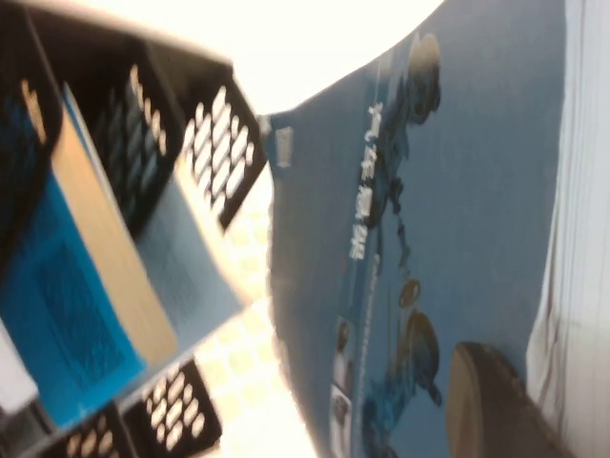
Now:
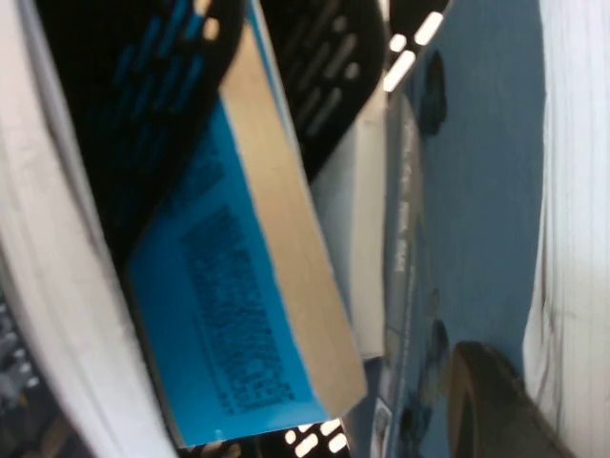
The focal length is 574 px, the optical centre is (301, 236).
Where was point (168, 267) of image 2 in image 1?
[26, 294]
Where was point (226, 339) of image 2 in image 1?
[75, 335]
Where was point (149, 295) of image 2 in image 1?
[13, 320]
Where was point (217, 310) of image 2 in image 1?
[66, 316]
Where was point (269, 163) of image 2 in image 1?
[91, 209]
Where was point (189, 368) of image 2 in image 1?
[51, 366]
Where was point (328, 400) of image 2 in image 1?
[146, 356]
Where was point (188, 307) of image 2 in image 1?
[45, 320]
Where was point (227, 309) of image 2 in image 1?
[73, 314]
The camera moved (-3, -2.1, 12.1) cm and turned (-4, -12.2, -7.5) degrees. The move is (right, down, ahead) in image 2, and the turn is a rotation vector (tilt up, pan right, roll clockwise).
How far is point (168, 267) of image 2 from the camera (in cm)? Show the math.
Same point in image 1: (26, 294)
Lens distortion: small
With the camera's turn undone = (26, 294) rotated by (4, 12.2, 7.5) degrees = (162, 225)
Disparity in y = 225 - 267 = -42 px
Pixels from centre = 225 - 236 = -11 px
Depth = (focal length · move down - pixels from centre · move ahead) / disparity = (574 · (-2.1) - (-11) · 12.1) / (-42) = (-1205.4 - (-133.1)) / (-42) = -1072.3 / (-42) = 25.5 cm
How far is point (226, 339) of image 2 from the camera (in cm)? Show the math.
Same point in image 1: (75, 335)
Lens distortion: small
With the camera's turn undone = (75, 335) rotated by (4, 12.2, 7.5) degrees = (200, 269)
Disparity in y = 269 - 339 = -70 px
Pixels from centre = 269 - 236 = 33 px
Depth = (focal length · move down - pixels from centre · move ahead) / disparity = (574 · (-2.1) - 33 · 12.1) / (-70) = (-1205.4 - 399.3) / (-70) = -1604.7 / (-70) = 22.9 cm
